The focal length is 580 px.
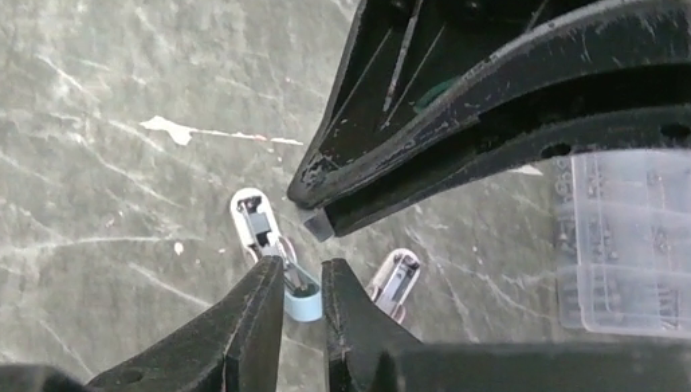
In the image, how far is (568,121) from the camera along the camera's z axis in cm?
17.4

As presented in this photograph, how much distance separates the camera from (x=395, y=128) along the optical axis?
0.177m

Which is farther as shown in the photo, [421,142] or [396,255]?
[396,255]

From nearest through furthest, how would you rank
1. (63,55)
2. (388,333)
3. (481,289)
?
1. (388,333)
2. (63,55)
3. (481,289)

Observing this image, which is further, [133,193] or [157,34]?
[157,34]

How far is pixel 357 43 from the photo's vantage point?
7.57 inches

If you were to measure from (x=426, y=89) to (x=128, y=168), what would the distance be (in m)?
0.268

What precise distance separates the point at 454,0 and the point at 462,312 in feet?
1.025

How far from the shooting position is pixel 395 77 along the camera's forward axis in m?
0.180

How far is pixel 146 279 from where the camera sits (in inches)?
14.64

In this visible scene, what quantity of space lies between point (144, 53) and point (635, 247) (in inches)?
15.98

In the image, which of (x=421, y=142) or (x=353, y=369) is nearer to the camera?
(x=353, y=369)

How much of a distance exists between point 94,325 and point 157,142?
0.127 metres

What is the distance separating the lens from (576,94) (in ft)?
0.571

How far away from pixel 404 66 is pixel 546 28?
0.151ft

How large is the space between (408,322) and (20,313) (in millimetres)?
258

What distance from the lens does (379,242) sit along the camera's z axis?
0.436 m

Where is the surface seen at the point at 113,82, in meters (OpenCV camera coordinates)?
(-0.160, -0.078, 0.395)

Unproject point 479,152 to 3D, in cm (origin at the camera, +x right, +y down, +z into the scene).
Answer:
(4.1, -1.3, 18.2)

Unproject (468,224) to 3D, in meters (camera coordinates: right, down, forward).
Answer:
(0.098, 0.023, 0.468)

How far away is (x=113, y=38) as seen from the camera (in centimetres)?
40.2

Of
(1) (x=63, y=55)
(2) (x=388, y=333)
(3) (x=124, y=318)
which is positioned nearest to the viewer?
(2) (x=388, y=333)

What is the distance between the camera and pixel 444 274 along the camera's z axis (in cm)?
45.0
